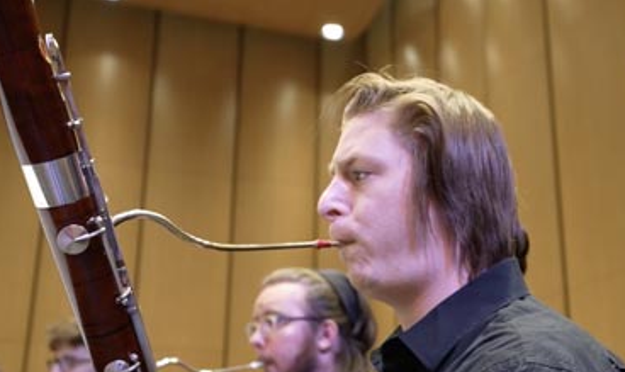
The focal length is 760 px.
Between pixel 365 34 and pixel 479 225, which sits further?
pixel 365 34

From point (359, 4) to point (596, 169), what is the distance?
10.7ft

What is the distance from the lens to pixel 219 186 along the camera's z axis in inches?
269

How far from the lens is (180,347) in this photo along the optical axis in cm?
623

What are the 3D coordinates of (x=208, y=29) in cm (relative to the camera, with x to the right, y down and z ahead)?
(-96, -144, 728)

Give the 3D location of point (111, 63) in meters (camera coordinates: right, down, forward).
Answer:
(-1.75, -1.06, 6.92)

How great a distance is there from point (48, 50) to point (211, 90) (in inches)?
248

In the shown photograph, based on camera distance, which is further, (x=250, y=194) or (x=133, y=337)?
(x=250, y=194)

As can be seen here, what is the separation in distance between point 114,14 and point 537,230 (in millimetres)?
4374

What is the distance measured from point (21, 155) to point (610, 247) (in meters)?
3.68

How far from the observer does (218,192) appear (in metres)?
6.79

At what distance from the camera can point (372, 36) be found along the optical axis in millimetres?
7357

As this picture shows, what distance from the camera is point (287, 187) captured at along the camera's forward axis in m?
6.95

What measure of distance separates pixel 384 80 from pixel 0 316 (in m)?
5.48

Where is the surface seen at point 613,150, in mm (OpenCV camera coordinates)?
(1652, -197, 4078)

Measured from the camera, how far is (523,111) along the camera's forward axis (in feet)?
15.9

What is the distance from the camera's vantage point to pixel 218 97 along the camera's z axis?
713 centimetres

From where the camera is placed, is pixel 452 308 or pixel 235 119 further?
pixel 235 119

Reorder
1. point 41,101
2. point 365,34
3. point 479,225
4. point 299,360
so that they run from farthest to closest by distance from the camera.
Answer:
point 365,34 > point 299,360 > point 479,225 > point 41,101

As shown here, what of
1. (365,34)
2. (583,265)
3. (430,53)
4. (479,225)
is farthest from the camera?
(365,34)

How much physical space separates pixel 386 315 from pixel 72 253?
532 centimetres

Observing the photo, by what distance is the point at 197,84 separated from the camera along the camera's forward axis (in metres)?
7.10

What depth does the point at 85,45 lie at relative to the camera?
6899 millimetres
